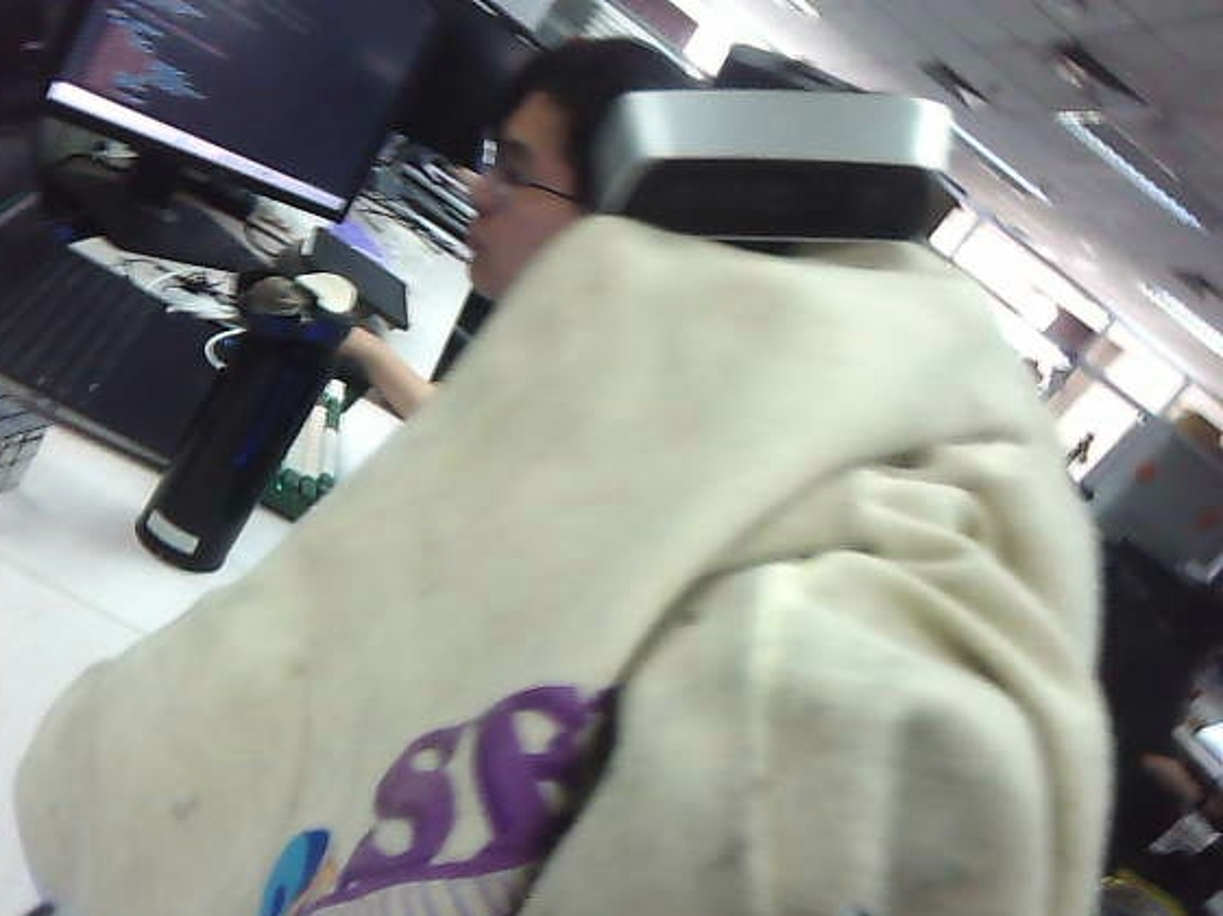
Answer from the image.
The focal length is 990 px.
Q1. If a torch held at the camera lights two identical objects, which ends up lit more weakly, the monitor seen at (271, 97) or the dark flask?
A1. the monitor

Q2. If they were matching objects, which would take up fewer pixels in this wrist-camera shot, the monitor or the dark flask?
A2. the monitor

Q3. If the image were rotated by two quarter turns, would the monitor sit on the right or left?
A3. right

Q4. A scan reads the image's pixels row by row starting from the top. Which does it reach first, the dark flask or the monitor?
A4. the monitor

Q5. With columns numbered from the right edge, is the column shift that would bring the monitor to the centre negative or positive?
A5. negative

